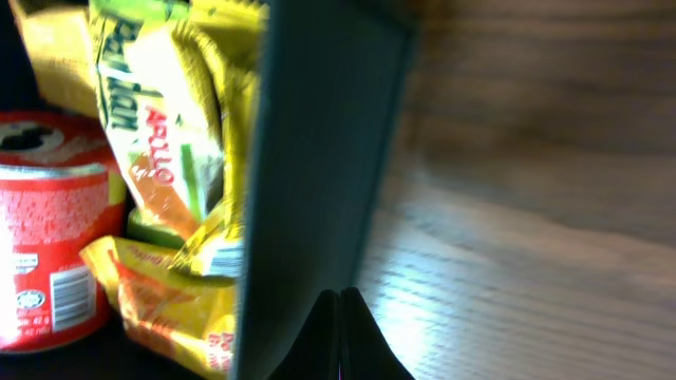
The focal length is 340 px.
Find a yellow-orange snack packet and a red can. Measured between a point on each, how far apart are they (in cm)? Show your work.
Yellow-orange snack packet: pixel (174, 307), depth ≈ 14.0 cm
Red can: pixel (61, 185), depth ≈ 13.1 cm
Difference across the image ≈ 6.4 cm
Depth difference = 14.0 − 13.1 = 0.9 cm
Straight-line distance = √(difference across the image² + depth difference²) = √(6.4² + 0.9²) = 6.5 cm
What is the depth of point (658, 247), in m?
0.103
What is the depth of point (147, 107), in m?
0.122
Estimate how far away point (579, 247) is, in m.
0.112
